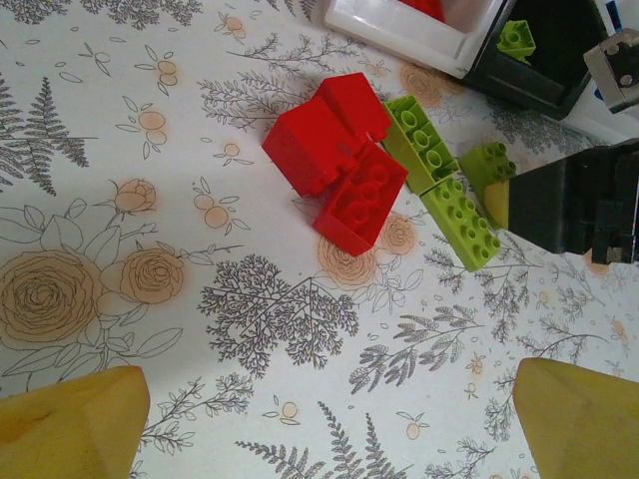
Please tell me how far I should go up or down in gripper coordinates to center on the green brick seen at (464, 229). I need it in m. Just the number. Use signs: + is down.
0.036
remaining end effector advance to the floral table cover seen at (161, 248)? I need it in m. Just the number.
0.094
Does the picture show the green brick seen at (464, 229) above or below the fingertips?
above
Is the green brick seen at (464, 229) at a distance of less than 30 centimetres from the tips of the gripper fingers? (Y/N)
Y
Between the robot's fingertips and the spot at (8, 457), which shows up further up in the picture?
the robot's fingertips
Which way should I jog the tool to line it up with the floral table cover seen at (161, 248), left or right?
left
